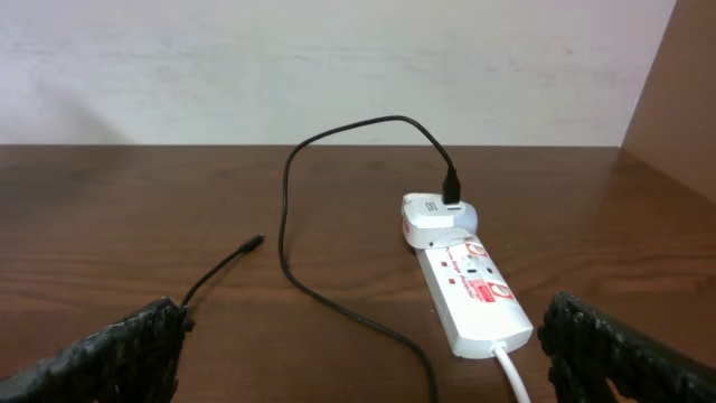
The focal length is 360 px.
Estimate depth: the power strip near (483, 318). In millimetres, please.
roughly 274 mm

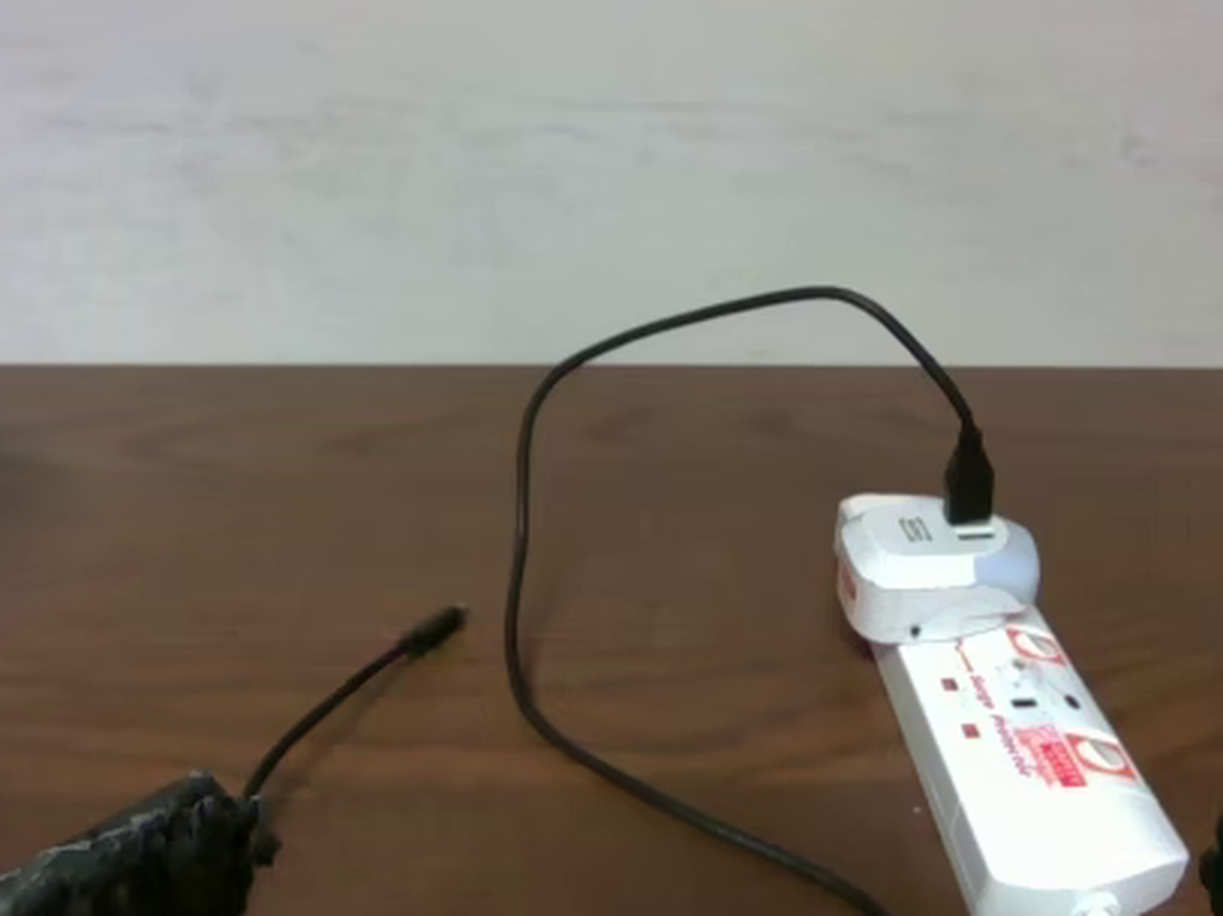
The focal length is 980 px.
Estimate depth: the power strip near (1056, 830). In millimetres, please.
roughly 274 mm

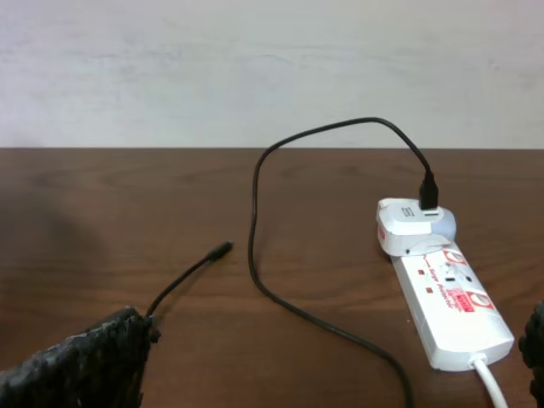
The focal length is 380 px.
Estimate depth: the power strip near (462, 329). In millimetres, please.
roughly 274 mm

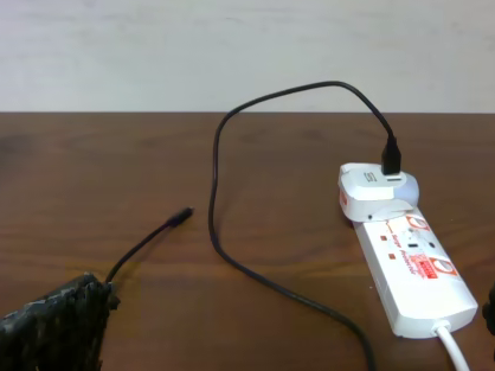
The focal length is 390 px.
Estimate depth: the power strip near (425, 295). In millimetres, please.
roughly 274 mm

